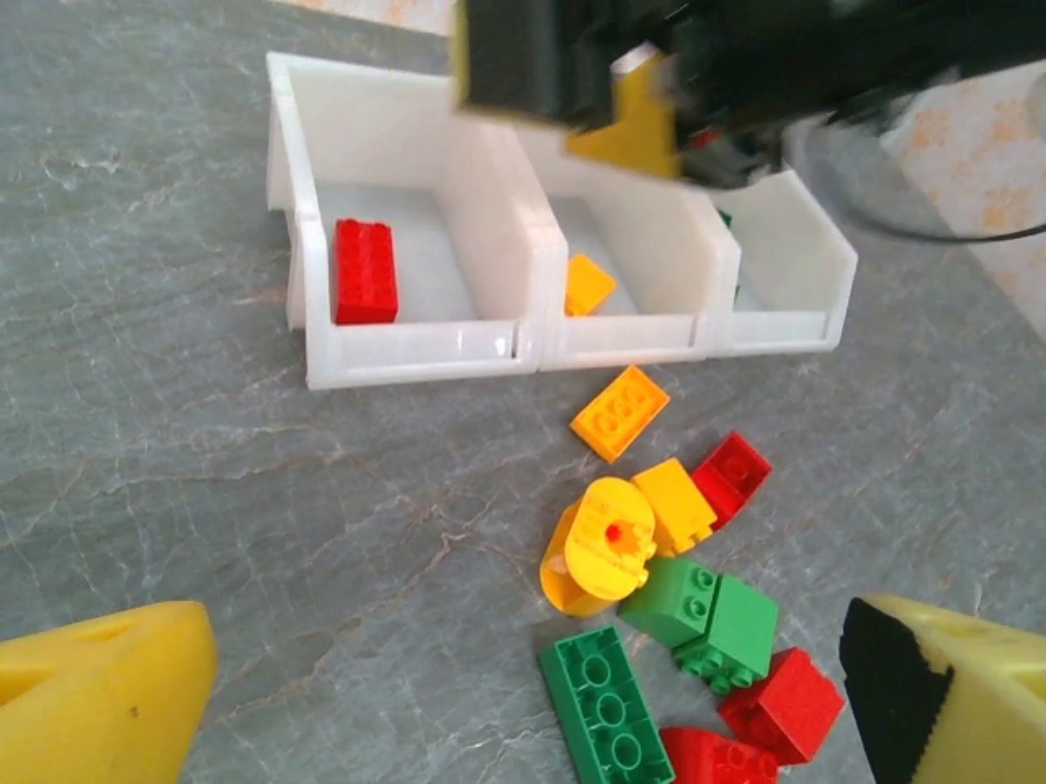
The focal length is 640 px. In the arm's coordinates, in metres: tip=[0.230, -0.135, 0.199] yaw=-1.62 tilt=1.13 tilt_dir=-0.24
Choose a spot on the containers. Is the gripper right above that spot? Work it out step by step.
Containers: pixel (491, 343)
Spot straight below the gripper: (339, 772)
Error right in the image: about 0.042 m
Error up in the image: about 0.189 m
Image right, in the arm's axes = (cos(yaw), sin(yaw)) = (cos(-1.62), sin(-1.62)) = (-0.049, -0.999)
Image up, in the arm's axes = (-sin(yaw), cos(yaw)) = (0.999, -0.049)
Move = error right * image right + error up * image up = 0.042 * (-0.049, -0.999) + 0.189 * (0.999, -0.049) = (0.187, -0.051) m
Target = tip + move = (0.230, -0.135) + (0.187, -0.051) = (0.417, -0.186) m
Distance to move = sqrt(0.187^2 + (-0.051)^2) = 0.194 m
Lined up (within 0.02 m)? 0.194 >= 0.02, so no
